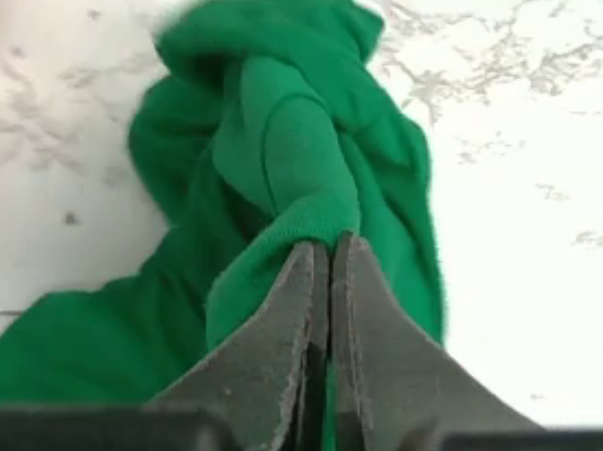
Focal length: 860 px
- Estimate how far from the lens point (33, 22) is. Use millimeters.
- The camera is 487 millimeters from point (33, 22).
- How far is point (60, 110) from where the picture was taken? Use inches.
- It's about 18.8 inches away.
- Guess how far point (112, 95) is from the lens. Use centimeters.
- It's 47.9 centimeters away.
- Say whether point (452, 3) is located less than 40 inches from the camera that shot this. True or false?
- True
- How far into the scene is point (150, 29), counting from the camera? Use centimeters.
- Close to 48.6 centimeters.
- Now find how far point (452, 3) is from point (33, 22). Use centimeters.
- Roughly 24.1 centimeters.
